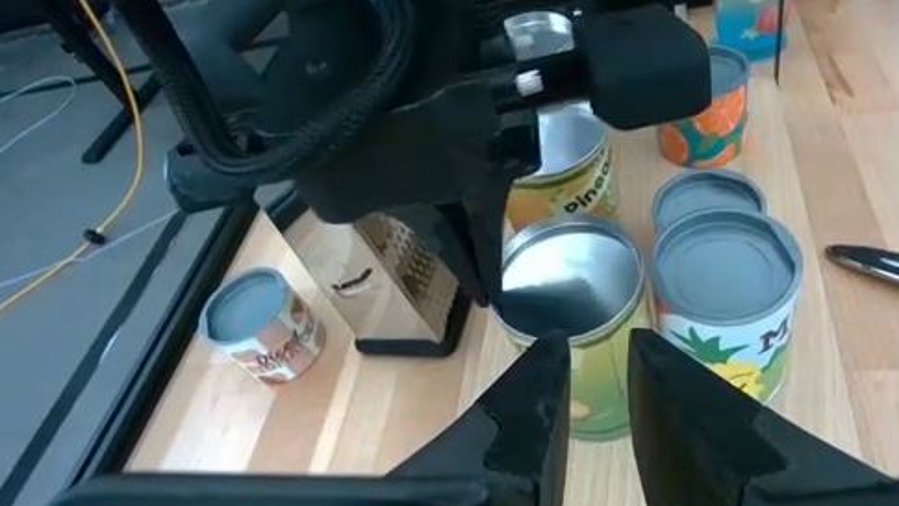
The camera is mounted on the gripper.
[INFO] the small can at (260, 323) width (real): 8cm
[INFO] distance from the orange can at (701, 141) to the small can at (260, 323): 32cm
